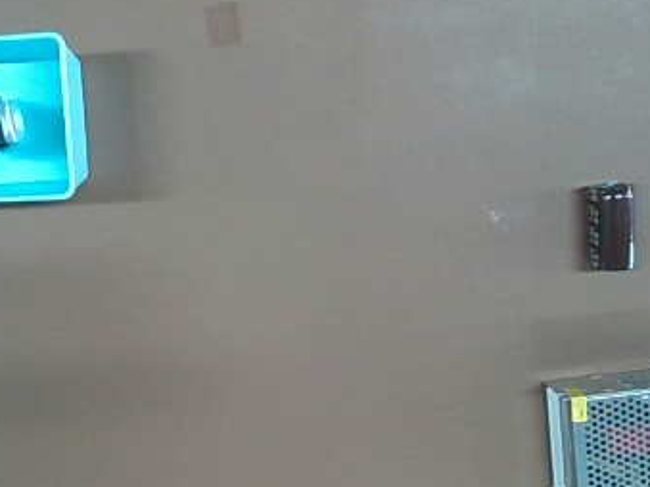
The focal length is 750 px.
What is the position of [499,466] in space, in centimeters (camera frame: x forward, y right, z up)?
(59.9, 13.3, -17.3)

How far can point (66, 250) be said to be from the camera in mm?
545

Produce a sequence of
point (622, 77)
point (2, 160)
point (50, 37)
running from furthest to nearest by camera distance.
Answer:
point (622, 77) > point (2, 160) > point (50, 37)

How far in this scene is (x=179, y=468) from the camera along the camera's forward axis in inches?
22.71

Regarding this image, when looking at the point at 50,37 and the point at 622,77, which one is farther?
the point at 622,77

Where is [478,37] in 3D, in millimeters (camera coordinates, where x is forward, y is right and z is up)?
(552, 108, 148)

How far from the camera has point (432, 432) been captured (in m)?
0.591

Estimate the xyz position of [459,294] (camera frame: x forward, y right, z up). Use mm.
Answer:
(577, 99, -38)

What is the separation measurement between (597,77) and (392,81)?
14.7cm

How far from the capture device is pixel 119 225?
547 mm

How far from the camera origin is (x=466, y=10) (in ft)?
1.800

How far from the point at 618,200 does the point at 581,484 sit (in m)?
0.207

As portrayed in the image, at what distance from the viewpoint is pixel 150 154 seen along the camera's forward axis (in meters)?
0.542

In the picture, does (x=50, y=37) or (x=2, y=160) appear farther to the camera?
(x=2, y=160)

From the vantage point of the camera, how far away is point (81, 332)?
0.555 m

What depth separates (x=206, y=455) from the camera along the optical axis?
57.7cm

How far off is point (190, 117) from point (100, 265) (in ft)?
0.430

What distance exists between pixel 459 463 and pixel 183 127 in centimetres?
33.4

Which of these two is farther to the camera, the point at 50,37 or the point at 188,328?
the point at 188,328

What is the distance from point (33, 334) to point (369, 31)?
0.340 metres

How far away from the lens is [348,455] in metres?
0.587

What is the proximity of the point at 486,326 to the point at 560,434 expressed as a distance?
0.097 metres

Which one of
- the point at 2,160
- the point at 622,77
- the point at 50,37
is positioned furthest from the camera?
the point at 622,77
